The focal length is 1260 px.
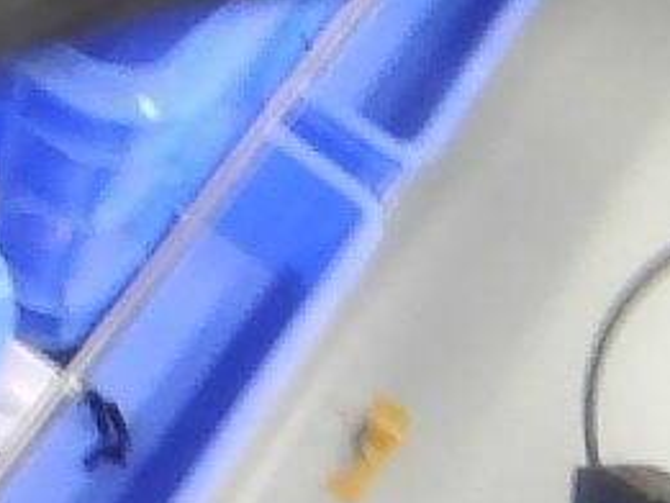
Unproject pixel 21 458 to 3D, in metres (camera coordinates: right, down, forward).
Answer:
(-0.105, 0.070, 0.416)

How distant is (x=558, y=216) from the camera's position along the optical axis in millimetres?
1470

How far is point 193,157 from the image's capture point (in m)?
0.40

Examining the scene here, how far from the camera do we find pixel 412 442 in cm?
121.3

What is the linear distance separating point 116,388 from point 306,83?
56.1 centimetres

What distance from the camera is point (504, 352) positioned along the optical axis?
132.9 cm

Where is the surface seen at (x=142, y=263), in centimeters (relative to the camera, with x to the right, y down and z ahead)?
(-6.8, 0.4, 44.5)

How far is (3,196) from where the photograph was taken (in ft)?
1.21

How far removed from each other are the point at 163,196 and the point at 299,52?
0.08 meters

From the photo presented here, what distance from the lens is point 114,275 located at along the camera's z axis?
42.5 cm

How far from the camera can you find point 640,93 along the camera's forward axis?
5.317 ft

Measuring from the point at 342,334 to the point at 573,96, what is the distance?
491mm

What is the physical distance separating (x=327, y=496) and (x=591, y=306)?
40.4 cm

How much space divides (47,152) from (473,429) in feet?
3.13

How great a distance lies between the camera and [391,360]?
4.226ft

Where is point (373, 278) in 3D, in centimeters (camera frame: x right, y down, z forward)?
(4.0, 2.9, 134.8)

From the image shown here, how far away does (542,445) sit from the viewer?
125.2cm

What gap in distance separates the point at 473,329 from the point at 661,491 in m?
1.25
